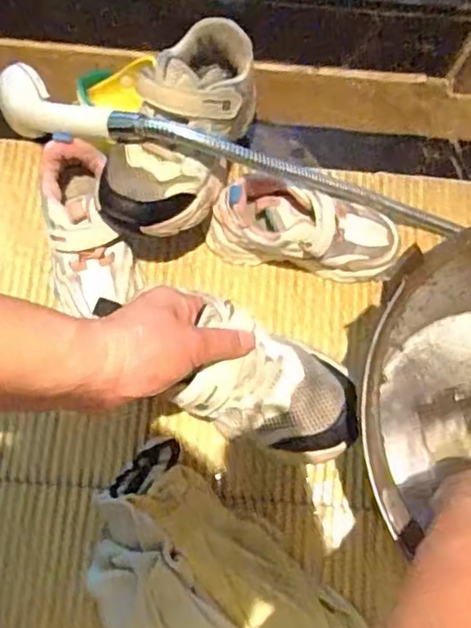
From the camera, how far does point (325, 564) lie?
52.0 centimetres

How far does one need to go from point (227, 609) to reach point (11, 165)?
17.35 inches

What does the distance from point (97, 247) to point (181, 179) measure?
0.090 meters

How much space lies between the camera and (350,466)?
1.803ft

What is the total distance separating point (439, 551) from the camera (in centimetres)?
27.9

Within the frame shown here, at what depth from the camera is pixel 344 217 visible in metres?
0.546

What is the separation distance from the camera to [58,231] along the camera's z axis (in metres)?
0.512

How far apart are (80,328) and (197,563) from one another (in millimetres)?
248

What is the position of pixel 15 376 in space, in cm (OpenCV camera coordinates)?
(-11.2, 3.2, 32.1)

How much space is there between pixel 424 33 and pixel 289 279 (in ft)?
0.876

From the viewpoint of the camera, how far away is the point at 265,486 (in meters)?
0.533

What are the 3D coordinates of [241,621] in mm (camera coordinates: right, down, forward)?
(5, 242, 490)

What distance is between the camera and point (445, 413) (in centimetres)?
50.7

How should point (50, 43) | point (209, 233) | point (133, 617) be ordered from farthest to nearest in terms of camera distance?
point (50, 43), point (209, 233), point (133, 617)

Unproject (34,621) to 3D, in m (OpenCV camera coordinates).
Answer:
(-0.163, 0.250, 0.510)

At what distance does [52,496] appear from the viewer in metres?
0.534

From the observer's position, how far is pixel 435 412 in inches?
19.92

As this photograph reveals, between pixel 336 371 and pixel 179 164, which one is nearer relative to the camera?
pixel 336 371

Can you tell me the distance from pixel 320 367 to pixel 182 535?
17.6 cm

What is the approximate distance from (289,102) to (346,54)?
7.2 cm

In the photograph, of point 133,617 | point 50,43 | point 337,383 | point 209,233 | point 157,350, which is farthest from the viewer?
point 50,43

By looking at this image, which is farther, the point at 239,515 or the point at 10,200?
the point at 10,200

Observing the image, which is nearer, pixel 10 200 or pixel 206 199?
pixel 206 199
